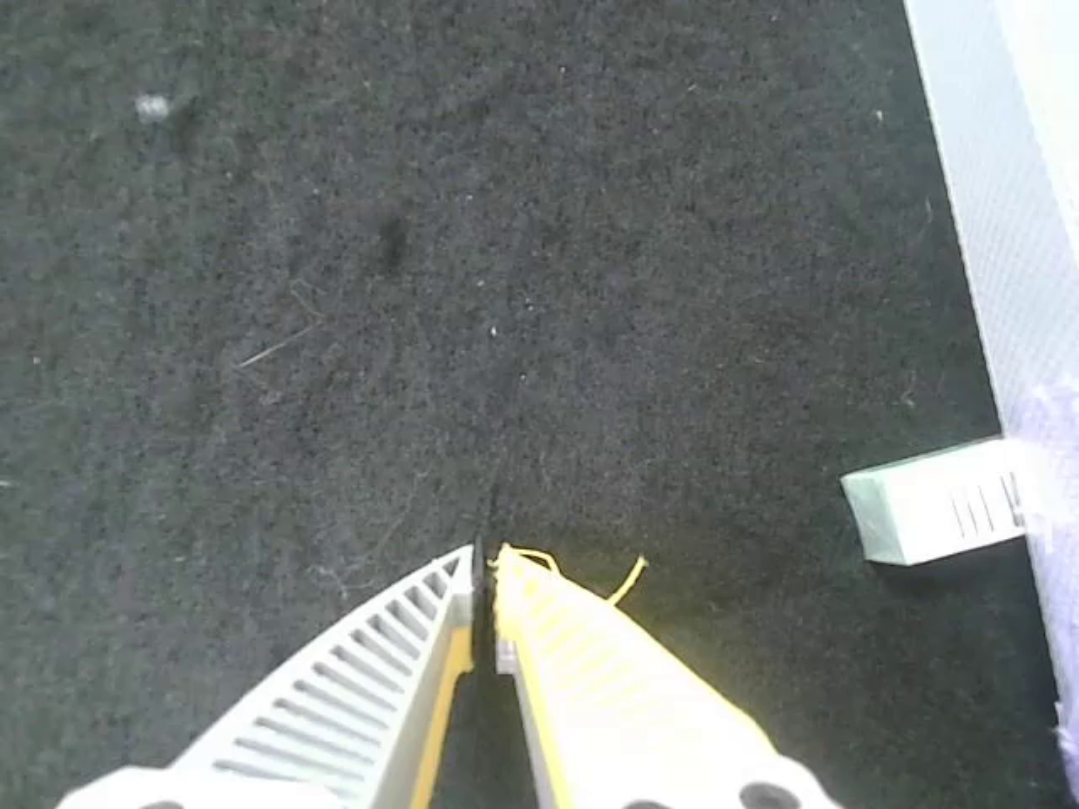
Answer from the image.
Planning a pinch grasp on the pale block: how wide is it?
1.9 cm.
